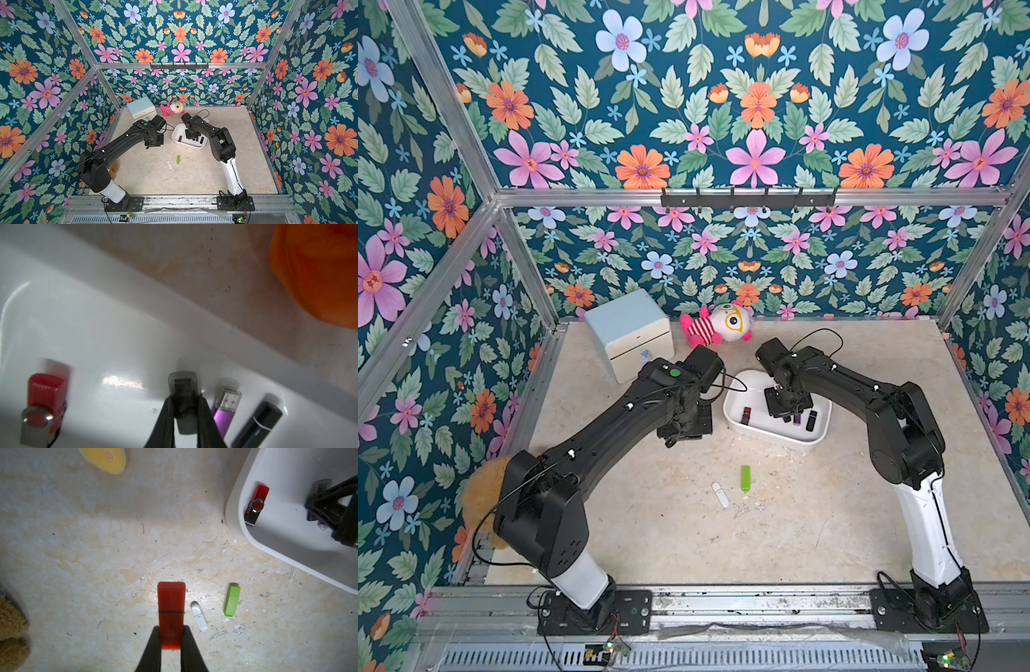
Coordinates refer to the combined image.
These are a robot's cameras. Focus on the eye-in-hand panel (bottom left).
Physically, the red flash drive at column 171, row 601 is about 4.1 centimeters in length.
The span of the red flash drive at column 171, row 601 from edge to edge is 1.5 centimeters.
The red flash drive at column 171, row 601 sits 7.2 centimeters from the camera.
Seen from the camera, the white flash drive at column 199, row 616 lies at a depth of 23.5 centimeters.
